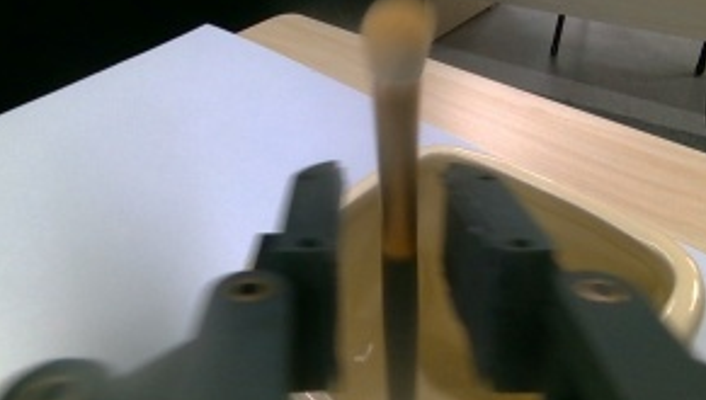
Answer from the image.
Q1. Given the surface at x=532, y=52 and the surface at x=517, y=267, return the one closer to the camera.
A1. The surface at x=517, y=267

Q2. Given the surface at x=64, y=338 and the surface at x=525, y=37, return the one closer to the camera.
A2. The surface at x=64, y=338

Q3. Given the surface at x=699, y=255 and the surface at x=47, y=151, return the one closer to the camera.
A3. The surface at x=699, y=255

